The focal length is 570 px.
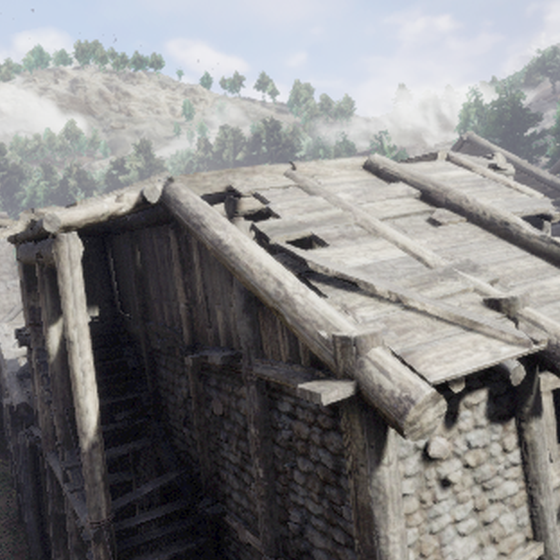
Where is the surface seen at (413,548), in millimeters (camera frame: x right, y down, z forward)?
(1494, 3087, 6826)

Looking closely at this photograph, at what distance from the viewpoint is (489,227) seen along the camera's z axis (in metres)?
10.4

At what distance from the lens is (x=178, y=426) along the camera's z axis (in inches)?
468

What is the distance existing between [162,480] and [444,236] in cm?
727

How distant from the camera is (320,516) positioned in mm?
7622

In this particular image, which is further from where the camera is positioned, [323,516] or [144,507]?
[144,507]

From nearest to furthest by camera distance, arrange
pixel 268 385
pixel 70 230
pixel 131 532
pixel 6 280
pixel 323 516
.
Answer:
pixel 323 516
pixel 268 385
pixel 70 230
pixel 131 532
pixel 6 280

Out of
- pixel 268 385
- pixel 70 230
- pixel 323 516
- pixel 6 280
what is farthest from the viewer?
pixel 6 280

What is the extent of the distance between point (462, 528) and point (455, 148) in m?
20.6

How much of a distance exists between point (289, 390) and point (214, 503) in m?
3.81

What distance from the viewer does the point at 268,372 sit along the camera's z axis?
8.17m

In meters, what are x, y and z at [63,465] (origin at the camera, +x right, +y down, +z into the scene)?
(-4.43, 3.78, 11.28)

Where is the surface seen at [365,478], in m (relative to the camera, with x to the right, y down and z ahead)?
(0.91, 2.20, 6.52)

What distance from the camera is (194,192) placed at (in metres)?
10.3

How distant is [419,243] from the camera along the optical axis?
962cm

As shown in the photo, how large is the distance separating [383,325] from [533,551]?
3.56 metres

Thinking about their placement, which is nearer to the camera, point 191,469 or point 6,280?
point 191,469

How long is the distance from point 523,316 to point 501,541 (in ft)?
9.33

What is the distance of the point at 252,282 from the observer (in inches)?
320

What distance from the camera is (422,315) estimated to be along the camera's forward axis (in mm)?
7589

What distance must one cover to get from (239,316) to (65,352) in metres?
5.07

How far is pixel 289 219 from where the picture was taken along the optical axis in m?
9.84
